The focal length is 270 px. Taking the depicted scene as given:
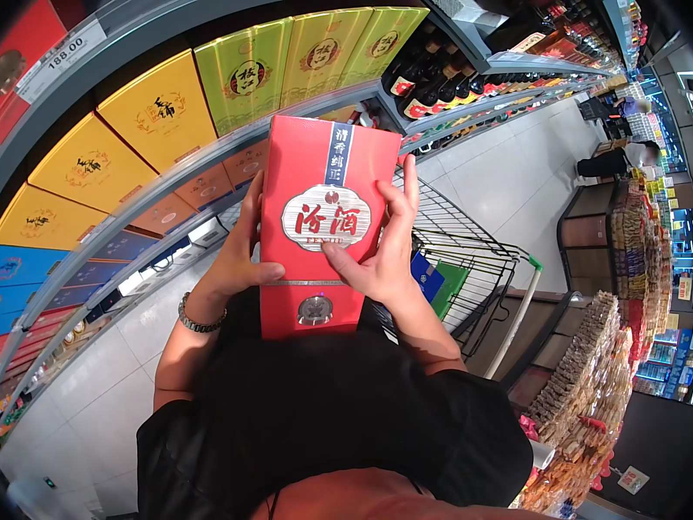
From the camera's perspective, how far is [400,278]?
301mm

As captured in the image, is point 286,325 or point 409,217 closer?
point 409,217

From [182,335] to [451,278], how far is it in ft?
2.958

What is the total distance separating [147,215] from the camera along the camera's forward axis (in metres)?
0.517

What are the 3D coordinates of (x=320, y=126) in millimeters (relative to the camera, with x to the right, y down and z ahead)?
(-24, -126, 228)

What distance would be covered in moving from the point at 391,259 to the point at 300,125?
16.3 cm

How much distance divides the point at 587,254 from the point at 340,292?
2.242m

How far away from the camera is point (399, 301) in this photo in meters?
0.317

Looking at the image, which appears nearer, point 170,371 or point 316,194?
point 316,194

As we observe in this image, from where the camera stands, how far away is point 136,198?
15.63 inches

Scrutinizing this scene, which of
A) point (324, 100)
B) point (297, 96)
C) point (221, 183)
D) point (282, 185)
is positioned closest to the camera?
point (282, 185)

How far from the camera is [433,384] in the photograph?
26.3 centimetres

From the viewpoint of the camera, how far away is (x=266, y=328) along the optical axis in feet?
1.073

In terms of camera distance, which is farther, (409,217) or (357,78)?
(357,78)

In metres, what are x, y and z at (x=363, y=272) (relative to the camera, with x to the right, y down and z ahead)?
(0.018, 0.013, 0.290)

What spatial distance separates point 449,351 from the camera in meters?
0.390

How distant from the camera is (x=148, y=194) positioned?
422mm

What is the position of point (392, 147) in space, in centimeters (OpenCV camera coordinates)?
(4.8, -11.7, 25.8)

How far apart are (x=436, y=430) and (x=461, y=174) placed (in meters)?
1.877

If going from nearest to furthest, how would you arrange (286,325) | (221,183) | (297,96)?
(286,325) < (297,96) < (221,183)

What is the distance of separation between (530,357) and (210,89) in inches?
63.74

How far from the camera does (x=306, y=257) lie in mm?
291

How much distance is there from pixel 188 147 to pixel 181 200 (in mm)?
265
